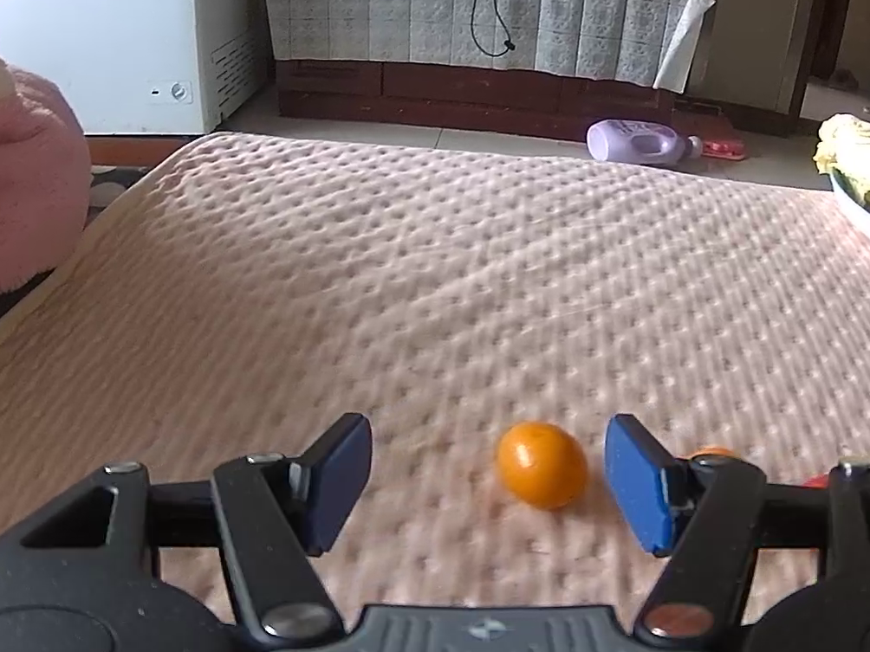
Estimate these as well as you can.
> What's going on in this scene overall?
A dark gripper with blue pads is open over a quilted, pale pinkish surface, with a round orange fruit between its jaws. More orange and red items are partly hidden behind the right jaw. In the background there is a white appliance-like box, a bottle lying on its side and a piece of dark reddish furniture with a cloth hanging over it.
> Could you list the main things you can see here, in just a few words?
Gripper, orange fruit, quilted mat, bottle, cloth-draped furniture
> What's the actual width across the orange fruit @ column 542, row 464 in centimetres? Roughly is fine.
4
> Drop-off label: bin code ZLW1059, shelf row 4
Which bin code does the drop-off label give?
ZLW1059
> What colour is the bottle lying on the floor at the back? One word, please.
Purple
